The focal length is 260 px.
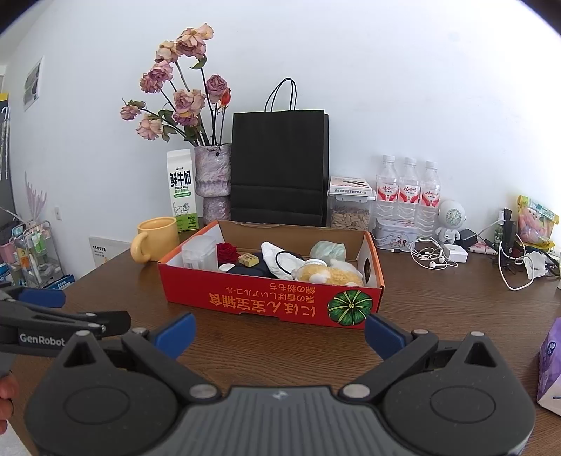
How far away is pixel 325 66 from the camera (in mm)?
585

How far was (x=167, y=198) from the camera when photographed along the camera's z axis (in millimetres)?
899

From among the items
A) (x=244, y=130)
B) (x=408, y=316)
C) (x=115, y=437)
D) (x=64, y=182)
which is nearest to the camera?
(x=115, y=437)

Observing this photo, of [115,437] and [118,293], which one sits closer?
[115,437]

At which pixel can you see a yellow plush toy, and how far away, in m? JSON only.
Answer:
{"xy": [330, 274], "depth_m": 0.359}

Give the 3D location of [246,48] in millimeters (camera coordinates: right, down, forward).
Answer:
(-106, -627, 614)

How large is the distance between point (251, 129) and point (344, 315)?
1.714 ft

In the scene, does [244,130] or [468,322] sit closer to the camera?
[468,322]

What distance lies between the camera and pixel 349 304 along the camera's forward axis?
1.067 ft

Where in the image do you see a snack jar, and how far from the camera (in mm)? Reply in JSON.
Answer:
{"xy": [349, 207], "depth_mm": 620}

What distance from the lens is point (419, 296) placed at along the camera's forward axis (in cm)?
41.4

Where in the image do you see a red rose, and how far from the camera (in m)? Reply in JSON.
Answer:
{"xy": [227, 251], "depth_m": 0.503}

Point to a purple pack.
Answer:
(550,365)

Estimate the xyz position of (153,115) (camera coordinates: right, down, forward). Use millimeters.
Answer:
(-348, -375, 579)

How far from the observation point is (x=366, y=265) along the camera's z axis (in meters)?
0.451

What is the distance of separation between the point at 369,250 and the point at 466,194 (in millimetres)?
448

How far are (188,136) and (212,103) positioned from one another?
0.142 metres

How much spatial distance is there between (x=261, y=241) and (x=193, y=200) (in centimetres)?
27.4

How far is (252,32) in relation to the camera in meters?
0.585

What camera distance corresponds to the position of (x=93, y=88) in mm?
798

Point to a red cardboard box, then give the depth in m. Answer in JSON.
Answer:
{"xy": [266, 297], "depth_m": 0.346}

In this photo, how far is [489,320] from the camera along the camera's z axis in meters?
0.330
